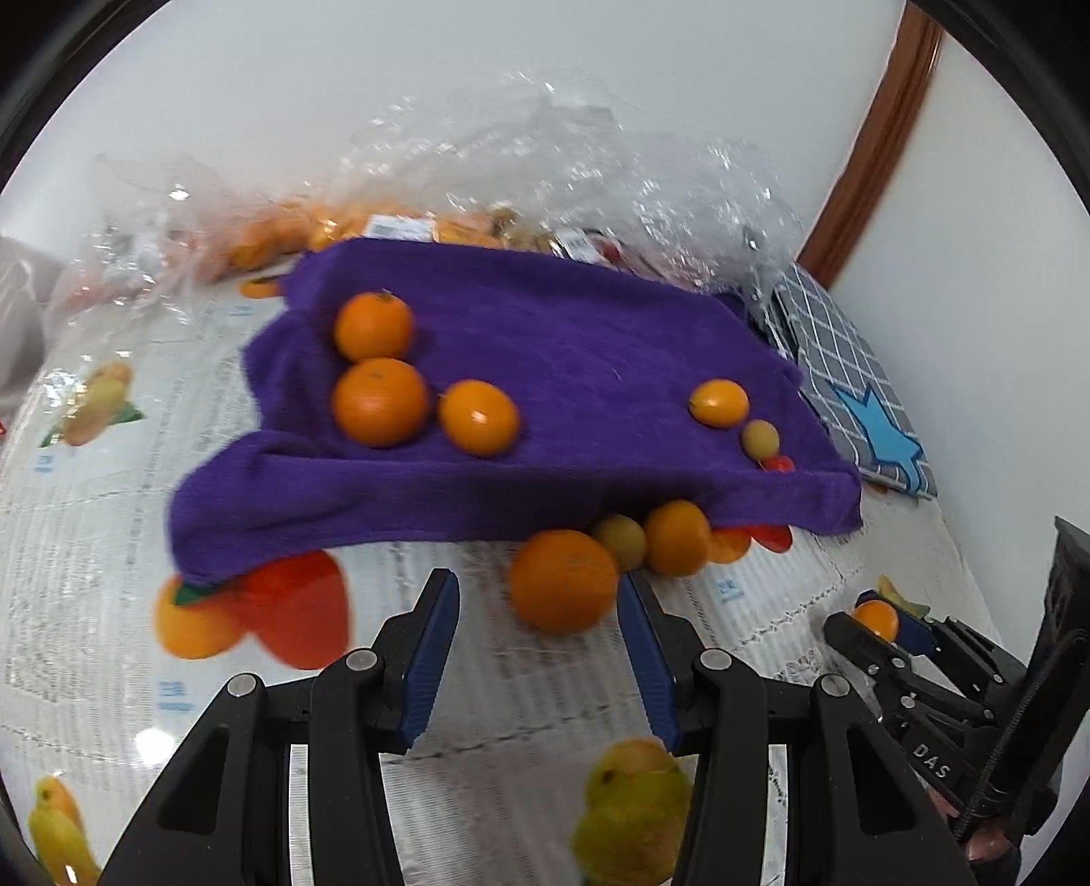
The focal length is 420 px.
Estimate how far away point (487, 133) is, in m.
0.292
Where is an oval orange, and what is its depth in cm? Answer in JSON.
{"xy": [719, 403], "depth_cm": 24.4}
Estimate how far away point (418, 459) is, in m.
0.182
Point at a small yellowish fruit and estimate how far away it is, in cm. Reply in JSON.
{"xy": [760, 438], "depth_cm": 24.0}
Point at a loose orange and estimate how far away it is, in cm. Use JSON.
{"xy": [564, 581], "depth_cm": 13.9}
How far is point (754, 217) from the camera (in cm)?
30.7
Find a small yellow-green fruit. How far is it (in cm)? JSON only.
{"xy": [622, 540], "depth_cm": 16.5}
